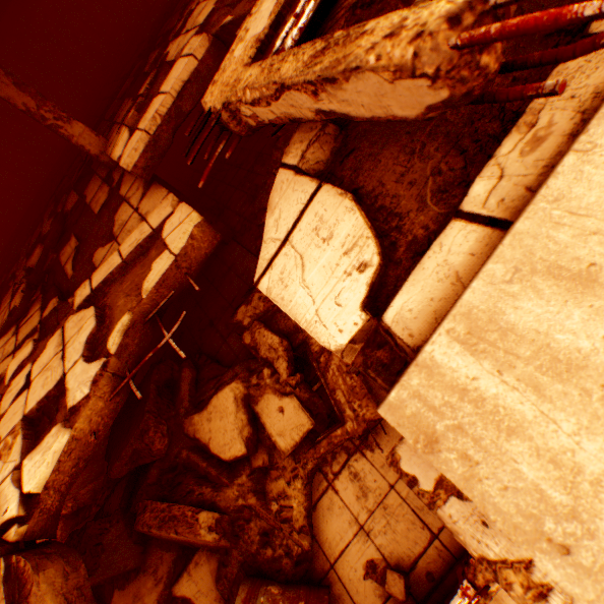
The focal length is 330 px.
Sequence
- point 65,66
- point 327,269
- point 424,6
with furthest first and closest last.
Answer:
point 65,66 → point 327,269 → point 424,6

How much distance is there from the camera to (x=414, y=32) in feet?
2.00

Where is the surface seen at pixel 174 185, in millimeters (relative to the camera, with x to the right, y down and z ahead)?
(-4676, -4259, 11846)

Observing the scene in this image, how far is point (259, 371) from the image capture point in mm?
4784

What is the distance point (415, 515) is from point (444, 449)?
3.34 metres

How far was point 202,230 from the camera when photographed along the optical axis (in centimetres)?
384

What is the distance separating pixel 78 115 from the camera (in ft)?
36.1

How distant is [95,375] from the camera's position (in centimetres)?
304

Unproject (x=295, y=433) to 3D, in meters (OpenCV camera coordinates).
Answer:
(-0.08, 1.63, 4.02)

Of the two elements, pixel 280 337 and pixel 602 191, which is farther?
pixel 280 337

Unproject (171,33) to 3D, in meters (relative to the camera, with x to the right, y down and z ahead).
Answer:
(-2.74, -5.63, 6.79)

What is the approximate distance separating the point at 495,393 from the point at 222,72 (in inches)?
70.0

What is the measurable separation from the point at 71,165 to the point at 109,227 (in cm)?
395

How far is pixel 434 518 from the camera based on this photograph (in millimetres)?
3161

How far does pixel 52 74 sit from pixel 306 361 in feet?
41.4

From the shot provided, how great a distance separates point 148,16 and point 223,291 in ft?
33.9

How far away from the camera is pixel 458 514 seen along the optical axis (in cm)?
94

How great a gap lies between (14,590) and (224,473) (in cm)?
238

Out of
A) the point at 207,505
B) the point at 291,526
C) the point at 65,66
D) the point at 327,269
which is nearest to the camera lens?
the point at 327,269

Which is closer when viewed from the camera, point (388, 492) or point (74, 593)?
point (74, 593)

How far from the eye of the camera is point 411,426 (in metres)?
0.68

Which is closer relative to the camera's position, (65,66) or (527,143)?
(527,143)

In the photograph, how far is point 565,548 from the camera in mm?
482
